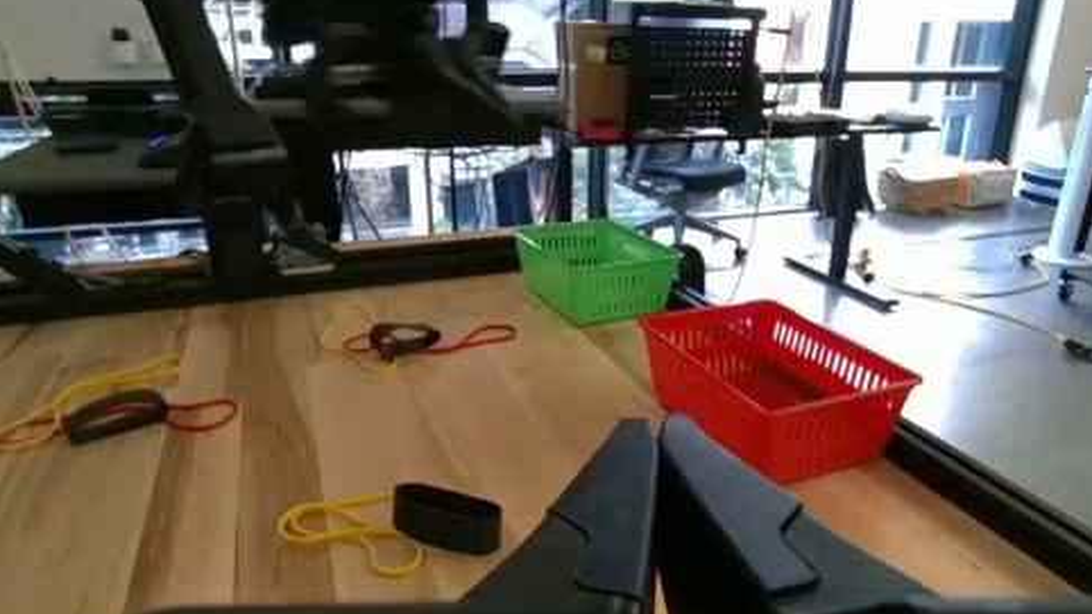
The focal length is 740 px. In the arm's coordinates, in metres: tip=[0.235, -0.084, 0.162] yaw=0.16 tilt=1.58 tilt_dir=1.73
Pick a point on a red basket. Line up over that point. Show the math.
Red basket: at (762, 363)
Spot straight below the gripper: below the image
Error right in the image ~ 0.117 m
Error up in the image ~ 0.393 m
Image right, in the arm's axes = (cos(yaw), sin(yaw)) = (cos(0.16), sin(0.16)) = (0.987, 0.159)
Image up, in the arm's axes = (-sin(yaw), cos(yaw)) = (-0.159, 0.987)
Move = error right * image right + error up * image up = 0.117 * (0.987, 0.159) + 0.393 * (-0.159, 0.987) = (0.053, 0.406) m
Target = tip + move = (0.235, -0.084) + (0.053, 0.406) = (0.288, 0.322) m
Length of the move = sqrt(0.053**2 + 0.406**2) = 0.409 m
Lined up already (within 0.02 m)? 0.409 >= 0.02, so no
